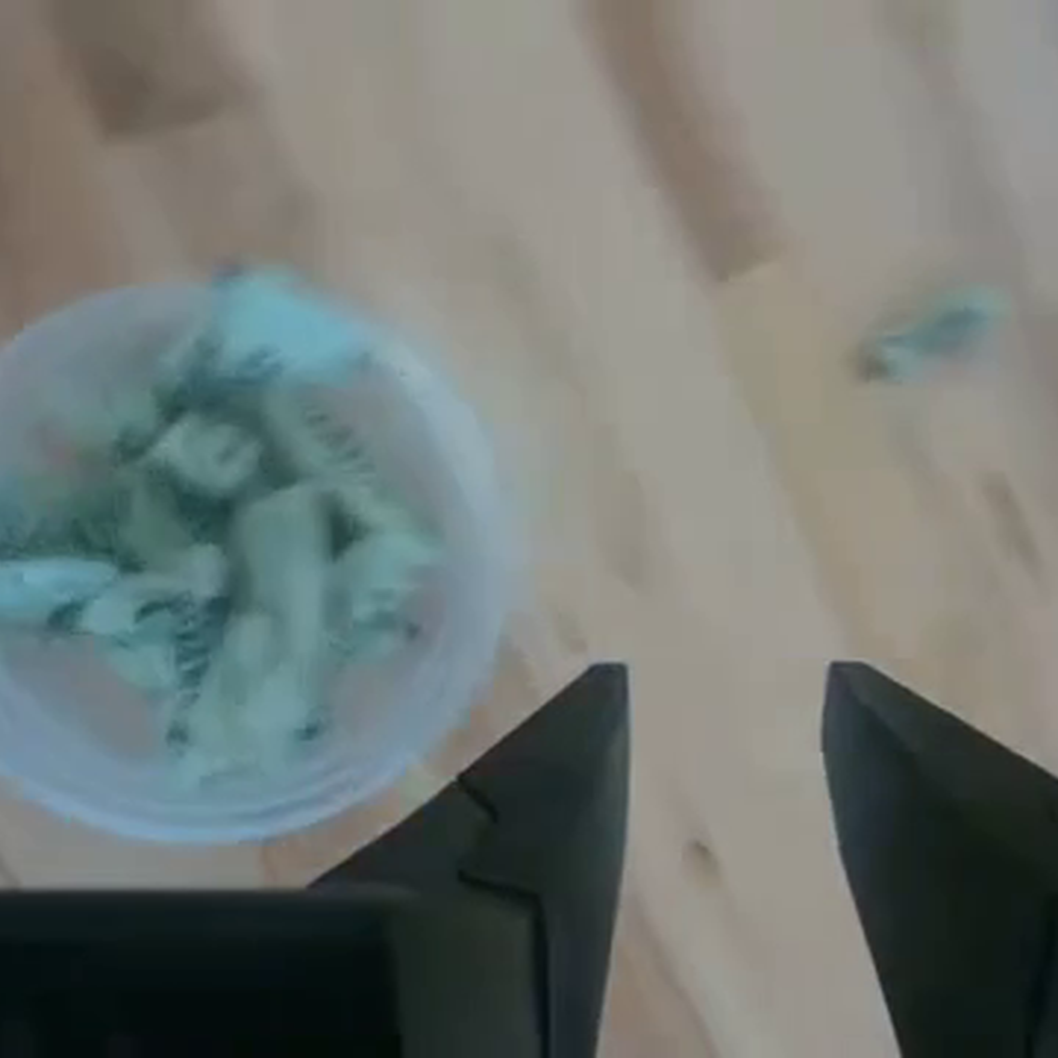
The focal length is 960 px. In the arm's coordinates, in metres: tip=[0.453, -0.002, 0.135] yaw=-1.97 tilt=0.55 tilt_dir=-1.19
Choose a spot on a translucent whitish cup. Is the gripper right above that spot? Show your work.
Translucent whitish cup: pixel (24, 695)
Spot straight below the gripper: (501, 631)
Error right in the picture ≈ -0.086 m
Error up in the picture ≈ -0.010 m
Picture right, in the arm's axes = (cos(yaw), sin(yaw)) = (cos(-1.97), sin(-1.97)) = (-0.389, -0.921)
Picture up, in the arm's axes = (-sin(yaw), cos(yaw)) = (0.921, -0.389)
Move = error right · picture right + error up · picture up = -0.086 · (-0.389, -0.921) + (-0.010) · (0.921, -0.389) = (0.024, 0.083) m
New position = tip + move = (0.453, -0.002) + (0.024, 0.083) = (0.477, 0.081) m
Length of the move = √(0.024² + 0.083²) = 0.086 m
Lined up (within 0.02 m)? 0.086 ≥ 0.02, so no
